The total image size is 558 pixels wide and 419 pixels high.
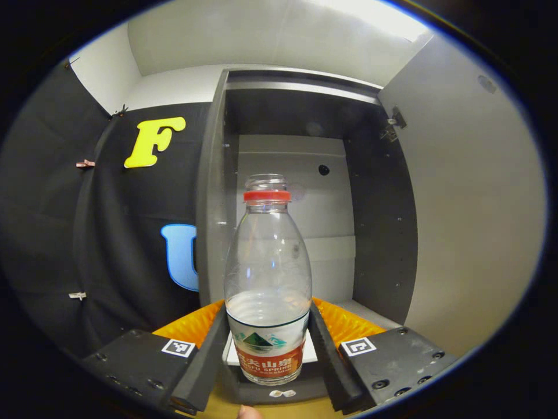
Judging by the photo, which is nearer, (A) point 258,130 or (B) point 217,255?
(B) point 217,255

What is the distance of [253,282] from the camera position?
0.096 metres

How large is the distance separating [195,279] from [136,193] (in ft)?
1.556

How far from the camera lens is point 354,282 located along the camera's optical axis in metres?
0.521

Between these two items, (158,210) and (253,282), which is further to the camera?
(158,210)

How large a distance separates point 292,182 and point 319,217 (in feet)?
0.472

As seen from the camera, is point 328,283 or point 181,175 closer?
point 328,283

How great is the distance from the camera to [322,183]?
0.562 meters

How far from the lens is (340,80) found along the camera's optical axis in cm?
32.1

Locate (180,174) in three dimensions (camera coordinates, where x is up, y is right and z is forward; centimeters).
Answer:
(16.3, -40.1, 67.2)

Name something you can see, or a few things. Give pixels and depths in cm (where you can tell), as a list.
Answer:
- open cabinet (297, 192): 54.5 cm
- dark strip (268, 396)
- cabinet door (472, 221)
- clear bottle (268, 273)

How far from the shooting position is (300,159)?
0.566m

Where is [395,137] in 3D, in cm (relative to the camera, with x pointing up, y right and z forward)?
(17.6, 25.4, 31.6)

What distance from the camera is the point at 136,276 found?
551mm

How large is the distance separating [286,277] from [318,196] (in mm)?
477

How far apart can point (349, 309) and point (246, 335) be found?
1.580 ft

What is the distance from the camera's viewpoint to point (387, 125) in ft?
1.085

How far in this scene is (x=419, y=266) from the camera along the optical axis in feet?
0.839
